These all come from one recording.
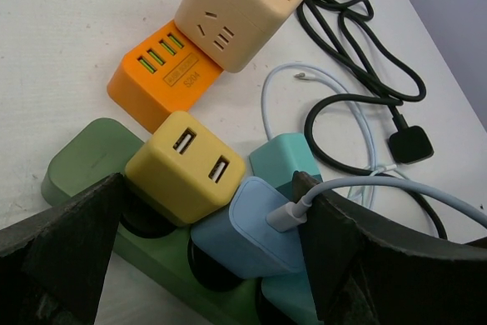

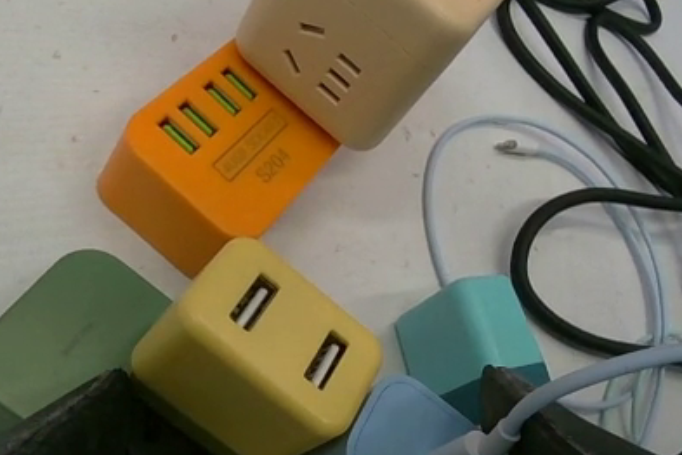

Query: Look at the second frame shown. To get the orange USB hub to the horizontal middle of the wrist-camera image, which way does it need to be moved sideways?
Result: right
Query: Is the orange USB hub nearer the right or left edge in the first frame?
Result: left
